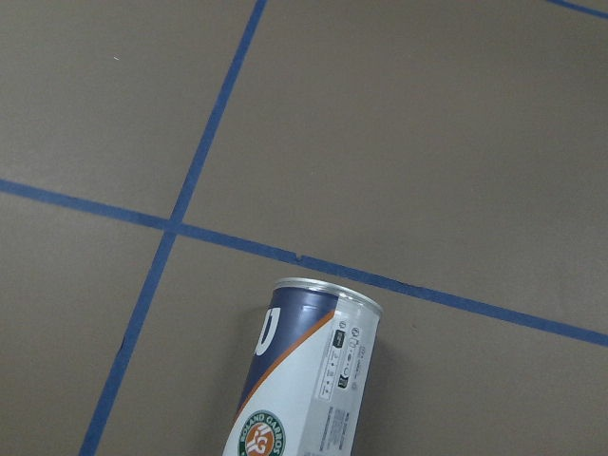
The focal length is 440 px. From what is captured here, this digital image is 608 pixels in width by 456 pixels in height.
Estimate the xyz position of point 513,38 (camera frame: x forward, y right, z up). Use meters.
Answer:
(0.476, 0.227, 0.207)

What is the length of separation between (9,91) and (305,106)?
0.850 ft

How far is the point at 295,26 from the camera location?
1.470 ft

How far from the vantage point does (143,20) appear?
42.6cm

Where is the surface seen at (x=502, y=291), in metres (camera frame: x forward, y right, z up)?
(0.366, 0.164, -0.051)

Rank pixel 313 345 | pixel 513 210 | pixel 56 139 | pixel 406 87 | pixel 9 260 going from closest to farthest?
pixel 313 345, pixel 9 260, pixel 56 139, pixel 513 210, pixel 406 87

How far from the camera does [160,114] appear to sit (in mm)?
390

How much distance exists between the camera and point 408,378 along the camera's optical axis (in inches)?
13.01

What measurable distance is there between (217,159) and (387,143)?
15.5 cm

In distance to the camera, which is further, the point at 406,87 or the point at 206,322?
the point at 406,87

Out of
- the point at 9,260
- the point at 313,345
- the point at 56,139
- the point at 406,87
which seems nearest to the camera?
the point at 313,345

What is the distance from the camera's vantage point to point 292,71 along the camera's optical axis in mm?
425

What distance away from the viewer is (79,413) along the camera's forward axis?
298 mm

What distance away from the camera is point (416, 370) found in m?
0.333

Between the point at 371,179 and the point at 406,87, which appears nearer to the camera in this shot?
the point at 371,179

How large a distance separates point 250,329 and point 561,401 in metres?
0.246

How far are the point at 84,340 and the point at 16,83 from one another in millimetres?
238

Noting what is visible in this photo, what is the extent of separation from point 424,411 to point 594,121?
1.126 feet

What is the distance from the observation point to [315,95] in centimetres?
41.8

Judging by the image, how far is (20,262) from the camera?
0.329 meters

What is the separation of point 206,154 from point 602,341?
0.365 m

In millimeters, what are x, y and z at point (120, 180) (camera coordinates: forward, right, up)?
(363, -151, 41)

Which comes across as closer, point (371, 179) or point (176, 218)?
point (176, 218)
